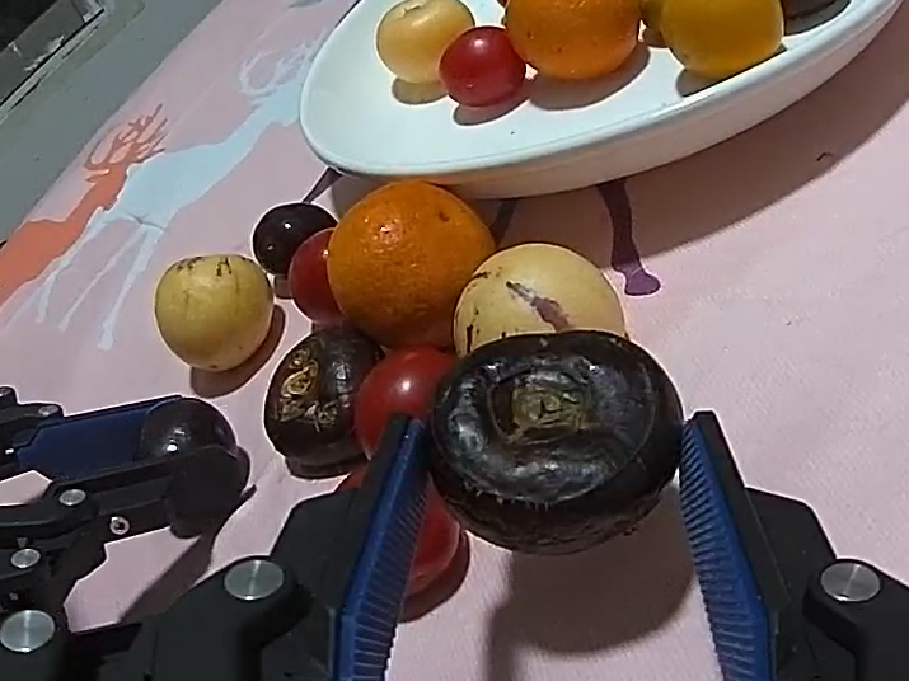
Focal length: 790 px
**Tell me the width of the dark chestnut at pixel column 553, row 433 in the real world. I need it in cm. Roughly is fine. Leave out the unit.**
4

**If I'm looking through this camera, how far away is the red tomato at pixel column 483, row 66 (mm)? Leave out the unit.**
274

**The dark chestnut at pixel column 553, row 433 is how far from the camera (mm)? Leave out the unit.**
118

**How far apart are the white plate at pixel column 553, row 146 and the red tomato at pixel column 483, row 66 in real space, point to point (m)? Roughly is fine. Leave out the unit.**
0.09

